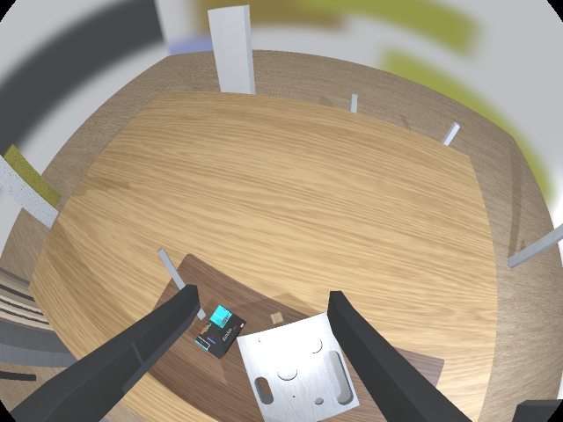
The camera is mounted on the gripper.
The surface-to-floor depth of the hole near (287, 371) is 9 millimeters.
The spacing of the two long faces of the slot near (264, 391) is 23 millimeters.
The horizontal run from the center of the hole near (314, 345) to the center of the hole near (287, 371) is 66 millimeters.
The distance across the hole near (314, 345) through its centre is 28 millimeters.
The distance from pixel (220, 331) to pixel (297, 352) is 154 millimeters.
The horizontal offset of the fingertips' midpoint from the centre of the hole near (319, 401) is 180 millimeters.
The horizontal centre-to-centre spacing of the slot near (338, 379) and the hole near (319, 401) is 54 millimeters.
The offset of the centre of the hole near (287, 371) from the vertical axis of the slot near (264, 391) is 55 millimeters.
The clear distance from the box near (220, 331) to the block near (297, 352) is 7 millimeters.
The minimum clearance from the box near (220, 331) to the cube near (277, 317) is 50 millimeters.
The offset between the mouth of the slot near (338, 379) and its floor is 17 millimeters.
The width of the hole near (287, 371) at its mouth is 34 millimeters.
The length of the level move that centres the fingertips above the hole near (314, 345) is 87 millimeters.
